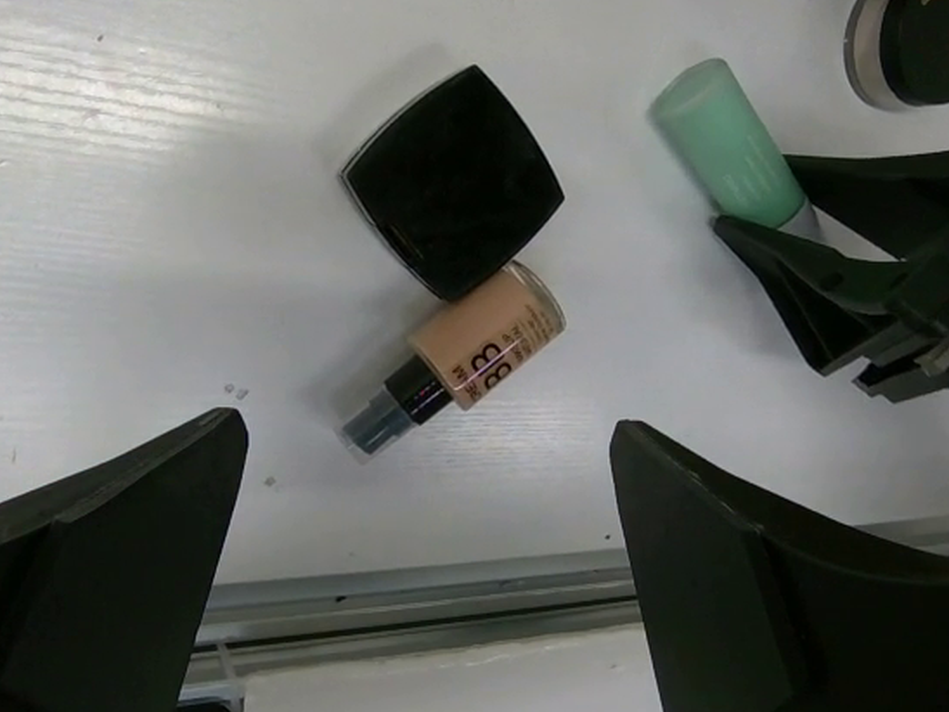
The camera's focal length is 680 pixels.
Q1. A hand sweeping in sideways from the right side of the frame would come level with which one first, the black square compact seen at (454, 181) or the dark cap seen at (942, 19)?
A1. the dark cap

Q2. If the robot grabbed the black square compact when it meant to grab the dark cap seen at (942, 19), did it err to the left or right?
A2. left

